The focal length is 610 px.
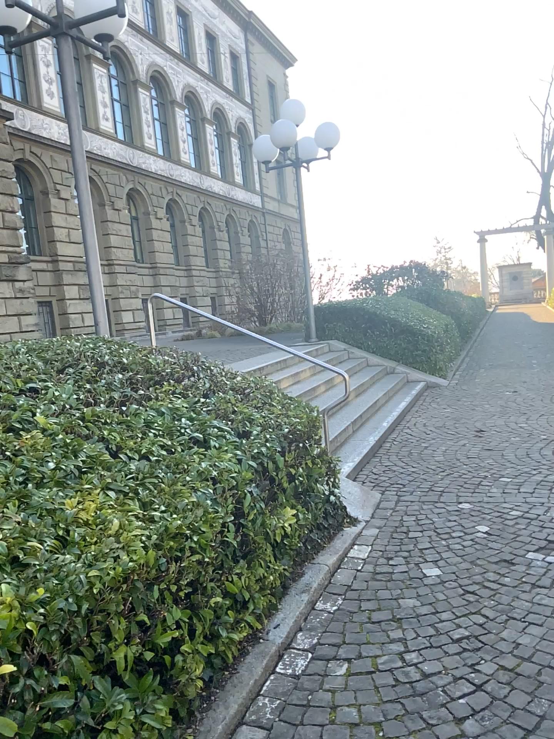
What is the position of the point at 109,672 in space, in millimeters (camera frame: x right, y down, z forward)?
(-536, 1003, 1975)

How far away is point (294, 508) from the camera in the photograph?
11.6ft

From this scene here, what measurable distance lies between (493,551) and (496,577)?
0.36 m

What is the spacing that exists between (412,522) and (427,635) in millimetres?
1479

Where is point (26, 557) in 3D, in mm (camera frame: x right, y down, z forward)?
(-771, 604, 1890)

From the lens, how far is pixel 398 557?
3.77 m

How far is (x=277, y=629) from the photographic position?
2.94m

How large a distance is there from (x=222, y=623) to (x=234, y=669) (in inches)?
8.3

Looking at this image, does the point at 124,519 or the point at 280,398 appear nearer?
the point at 124,519

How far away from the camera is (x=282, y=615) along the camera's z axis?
3.07 m

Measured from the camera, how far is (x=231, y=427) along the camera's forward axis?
140 inches

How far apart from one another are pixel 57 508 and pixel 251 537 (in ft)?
3.67

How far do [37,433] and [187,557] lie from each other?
0.81m

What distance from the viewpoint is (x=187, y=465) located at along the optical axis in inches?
114

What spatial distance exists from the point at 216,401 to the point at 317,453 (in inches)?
34.3

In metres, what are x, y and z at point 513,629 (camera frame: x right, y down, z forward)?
(1.11, 1.24, 2.85)

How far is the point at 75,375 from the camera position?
11.0 feet

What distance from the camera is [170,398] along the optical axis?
3.53 m

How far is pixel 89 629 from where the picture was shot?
74.0 inches
